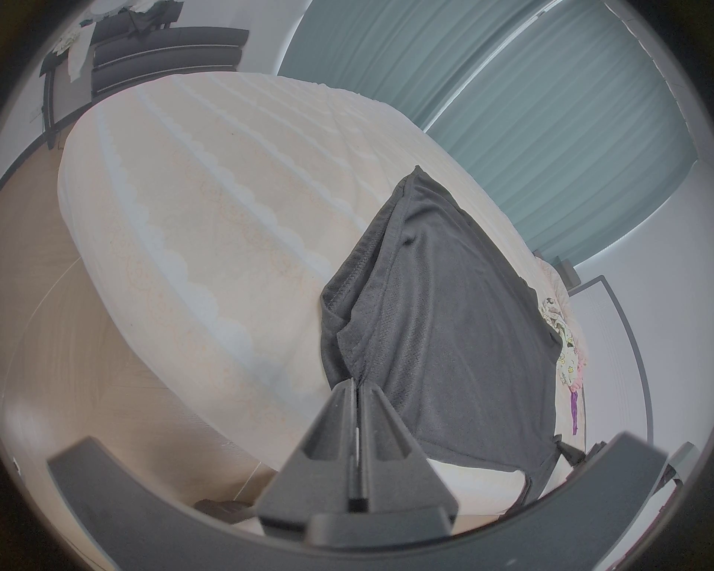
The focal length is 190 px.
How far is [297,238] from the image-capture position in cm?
14.6

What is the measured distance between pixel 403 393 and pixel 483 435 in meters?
0.127

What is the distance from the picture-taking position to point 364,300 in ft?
0.447

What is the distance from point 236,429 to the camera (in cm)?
7.7

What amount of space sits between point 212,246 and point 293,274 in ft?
0.193

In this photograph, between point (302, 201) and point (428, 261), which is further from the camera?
point (428, 261)

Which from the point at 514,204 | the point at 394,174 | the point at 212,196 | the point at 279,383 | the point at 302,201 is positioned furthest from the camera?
the point at 514,204

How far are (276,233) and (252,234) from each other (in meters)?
0.019

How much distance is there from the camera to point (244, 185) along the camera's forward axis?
142 mm

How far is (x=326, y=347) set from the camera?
11.4cm

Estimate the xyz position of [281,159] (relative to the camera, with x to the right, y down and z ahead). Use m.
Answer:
(-0.082, -0.138, 0.182)

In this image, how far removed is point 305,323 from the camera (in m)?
0.120

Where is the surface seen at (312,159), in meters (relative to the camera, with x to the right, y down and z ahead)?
(-0.053, -0.156, 0.210)

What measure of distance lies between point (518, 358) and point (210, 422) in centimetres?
37.9

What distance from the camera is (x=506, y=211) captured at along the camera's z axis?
129.2 cm

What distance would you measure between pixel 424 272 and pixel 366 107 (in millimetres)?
734

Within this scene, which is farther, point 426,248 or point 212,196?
point 426,248

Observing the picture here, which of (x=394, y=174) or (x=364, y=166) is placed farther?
(x=394, y=174)

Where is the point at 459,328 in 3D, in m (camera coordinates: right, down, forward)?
(0.112, 0.047, 0.192)

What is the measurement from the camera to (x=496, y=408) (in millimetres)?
169

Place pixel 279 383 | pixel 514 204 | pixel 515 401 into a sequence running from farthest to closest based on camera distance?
pixel 514 204 → pixel 515 401 → pixel 279 383

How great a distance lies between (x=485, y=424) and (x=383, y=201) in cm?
28.6

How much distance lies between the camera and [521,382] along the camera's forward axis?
0.724 ft
